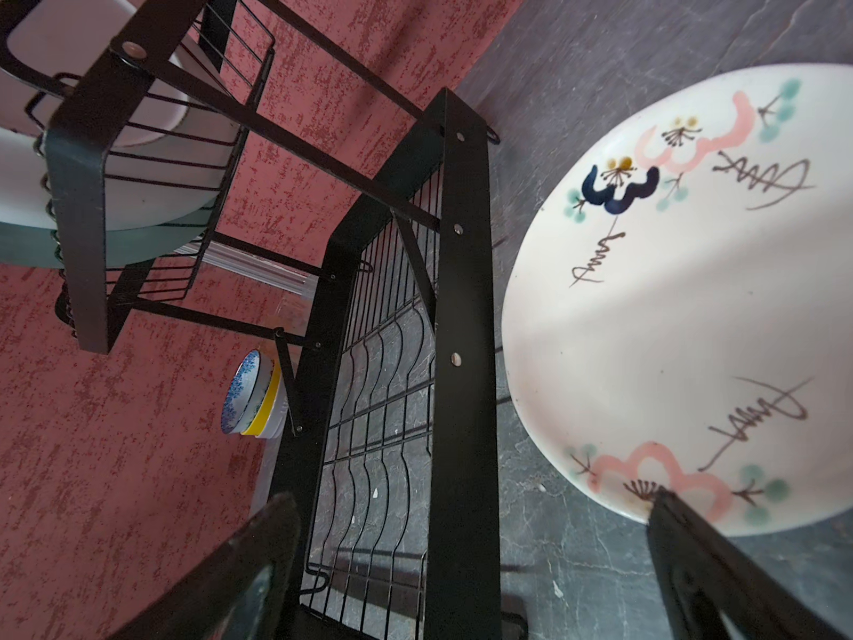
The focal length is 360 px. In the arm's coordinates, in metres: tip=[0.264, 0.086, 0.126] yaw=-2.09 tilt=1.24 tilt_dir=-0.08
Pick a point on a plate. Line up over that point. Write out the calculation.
Plate: pixel (746, 305)
Where the gripper would land: (664, 527)
Gap right in the picture ≈ 0.060 m
Gap up in the picture ≈ 0.074 m
Picture right, in the arm's axes = (cos(yaw), sin(yaw)) = (cos(-2.09), sin(-2.09)) = (-0.496, -0.868)
Picture up, in the arm's axes = (-sin(yaw), cos(yaw)) = (0.868, -0.496)
Move = gap right × picture right + gap up × picture up = 0.060 × (-0.496, -0.868) + 0.074 × (0.868, -0.496) = (0.034, -0.089) m
New position = tip + move = (0.264, 0.086) + (0.034, -0.089) = (0.298, -0.003) m
Length of the move = √(0.034² + (-0.089)²) = 0.095 m
Lined up before moving (within 0.02 m)? 0.095 ≥ 0.02, so no
